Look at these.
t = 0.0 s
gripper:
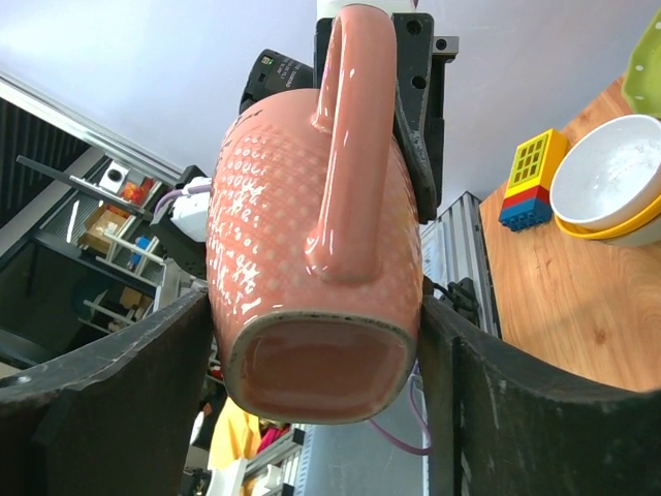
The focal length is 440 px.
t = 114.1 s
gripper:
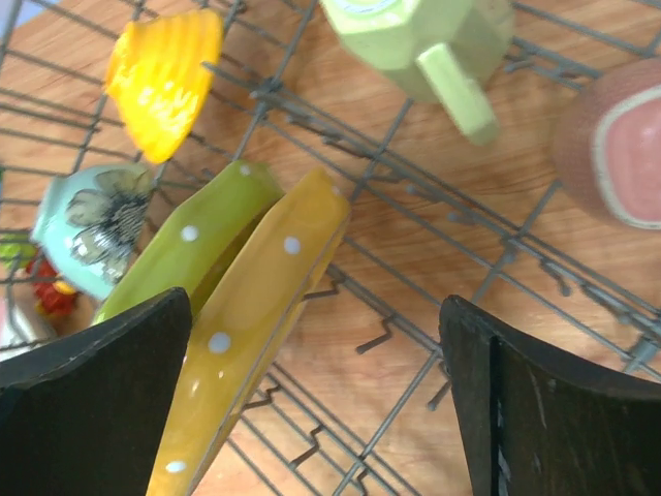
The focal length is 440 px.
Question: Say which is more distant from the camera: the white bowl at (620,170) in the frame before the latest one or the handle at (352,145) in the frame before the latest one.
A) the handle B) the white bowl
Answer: B

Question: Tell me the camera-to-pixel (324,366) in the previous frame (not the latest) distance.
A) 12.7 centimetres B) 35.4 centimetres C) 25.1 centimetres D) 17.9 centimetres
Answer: A

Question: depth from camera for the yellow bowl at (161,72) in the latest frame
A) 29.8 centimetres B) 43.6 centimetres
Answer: A

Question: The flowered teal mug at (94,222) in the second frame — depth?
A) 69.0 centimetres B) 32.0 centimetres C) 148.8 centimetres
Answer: B

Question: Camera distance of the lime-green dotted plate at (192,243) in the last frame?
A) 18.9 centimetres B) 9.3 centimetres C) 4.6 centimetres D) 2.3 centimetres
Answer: A

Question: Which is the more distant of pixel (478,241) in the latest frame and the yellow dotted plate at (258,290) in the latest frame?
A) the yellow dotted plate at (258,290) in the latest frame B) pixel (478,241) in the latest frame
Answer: B

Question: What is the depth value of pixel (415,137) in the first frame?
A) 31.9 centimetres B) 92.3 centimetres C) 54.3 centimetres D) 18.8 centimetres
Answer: D

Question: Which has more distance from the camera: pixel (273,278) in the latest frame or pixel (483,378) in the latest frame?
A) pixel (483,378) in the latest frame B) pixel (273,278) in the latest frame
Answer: B

